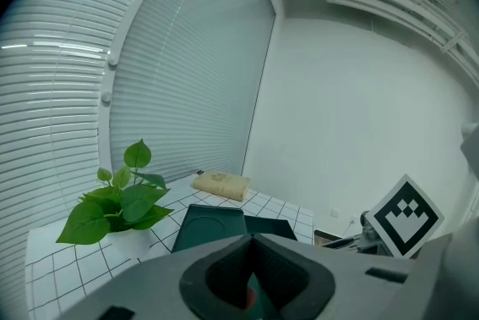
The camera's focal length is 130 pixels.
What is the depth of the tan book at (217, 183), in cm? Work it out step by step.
Real size: about 23.3 cm
Edge pixels: (194, 179), (248, 190)
Size in pixels = sqrt((248 - 194)^2 + (190 - 179)^2) = 55 px
Distance from the camera = focal length * real size / size in pixels = 130 * 23.3 / 55 = 55.1 cm
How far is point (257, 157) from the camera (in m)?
1.240
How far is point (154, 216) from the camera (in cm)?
17.1
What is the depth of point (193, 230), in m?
0.233
